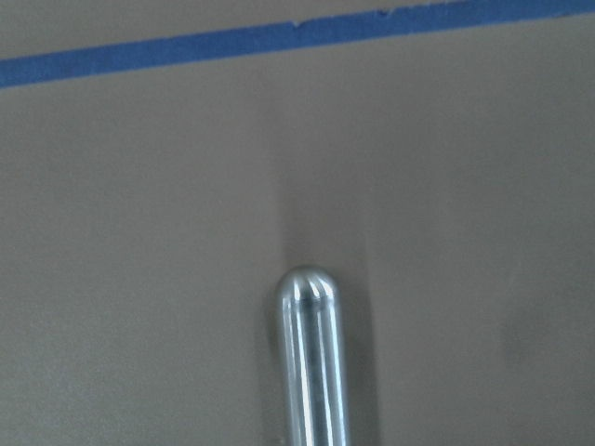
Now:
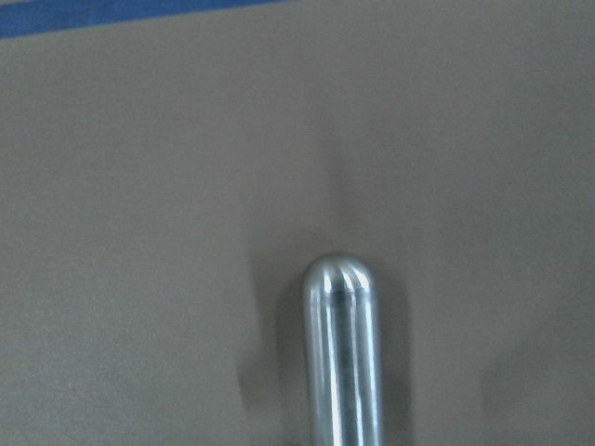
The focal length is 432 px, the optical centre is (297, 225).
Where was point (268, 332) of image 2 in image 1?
[247, 336]
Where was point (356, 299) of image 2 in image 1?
[322, 305]
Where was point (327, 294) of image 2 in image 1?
[297, 301]
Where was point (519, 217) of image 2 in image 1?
[461, 233]
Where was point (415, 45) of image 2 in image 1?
[367, 89]
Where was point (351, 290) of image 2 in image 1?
[318, 297]
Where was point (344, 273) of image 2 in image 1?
[311, 283]
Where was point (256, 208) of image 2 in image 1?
[235, 228]
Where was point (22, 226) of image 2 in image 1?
[30, 246]
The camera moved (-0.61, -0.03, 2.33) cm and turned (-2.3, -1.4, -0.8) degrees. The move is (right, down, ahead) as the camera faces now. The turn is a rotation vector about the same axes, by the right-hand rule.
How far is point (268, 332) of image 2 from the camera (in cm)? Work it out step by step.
Same point in image 1: (247, 336)
Lens distortion: small
Without the rotation = (247, 336) rotated by (2.3, 1.4, 0.8) degrees = (257, 317)
Disparity in y = 317 - 332 = -15 px
Pixels from centre = 317 - 225 = 92 px
Depth = (focal length * move down - pixels from centre * move ahead) / disparity = (432 * (-0.03) - 92 * 2.33) / (-15) = (-12.96 - 214.36) / (-15) = -227.32 / (-15) = 15.2 cm
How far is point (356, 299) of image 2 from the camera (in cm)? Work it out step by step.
Same point in image 1: (322, 305)
Lens distortion: small
Without the rotation = (322, 305) rotated by (2.3, 1.4, 0.8) degrees = (331, 288)
Disparity in x = 331 - 356 = -25 px
Pixels from centre = 331 - 297 = 34 px
Depth = (focal length * move right - pixels from centre * move ahead) / disparity = (432 * (-0.61) - 34 * 2.33) / (-25) = (-263.52 - 79.22) / (-25) = -342.74 / (-25) = 13.7 cm
